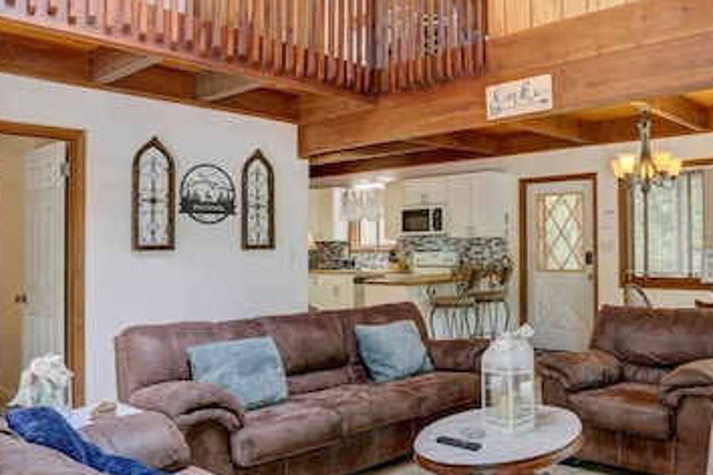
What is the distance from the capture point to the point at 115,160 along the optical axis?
16.1 ft

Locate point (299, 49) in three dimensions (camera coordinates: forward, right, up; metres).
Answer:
(4.34, -0.36, 1.26)

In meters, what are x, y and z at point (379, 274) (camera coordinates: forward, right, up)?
(7.88, 0.32, -0.46)

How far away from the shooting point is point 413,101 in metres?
4.64

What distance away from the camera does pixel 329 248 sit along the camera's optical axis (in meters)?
9.86

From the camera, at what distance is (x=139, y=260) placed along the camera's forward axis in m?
4.98

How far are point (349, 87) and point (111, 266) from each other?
2119 millimetres

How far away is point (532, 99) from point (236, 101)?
8.46 ft

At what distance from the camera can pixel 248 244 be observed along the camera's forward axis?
5.53m

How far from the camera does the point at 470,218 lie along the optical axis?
7.50 meters

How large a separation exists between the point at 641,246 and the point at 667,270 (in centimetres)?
37

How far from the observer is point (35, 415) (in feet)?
5.89

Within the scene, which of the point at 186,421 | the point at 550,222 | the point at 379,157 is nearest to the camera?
the point at 186,421

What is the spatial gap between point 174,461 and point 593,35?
3.13 m

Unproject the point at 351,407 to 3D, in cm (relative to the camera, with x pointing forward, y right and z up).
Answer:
(345, -1, -91)

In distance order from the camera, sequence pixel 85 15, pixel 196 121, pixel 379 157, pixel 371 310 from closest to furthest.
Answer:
pixel 85 15 < pixel 371 310 < pixel 196 121 < pixel 379 157

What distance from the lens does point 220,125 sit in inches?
214

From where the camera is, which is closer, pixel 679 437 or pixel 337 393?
pixel 679 437

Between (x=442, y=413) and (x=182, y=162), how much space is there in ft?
9.30

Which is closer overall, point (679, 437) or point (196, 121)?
point (679, 437)

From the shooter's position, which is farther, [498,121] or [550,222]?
[550,222]

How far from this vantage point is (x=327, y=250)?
988 centimetres

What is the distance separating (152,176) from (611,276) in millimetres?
4648
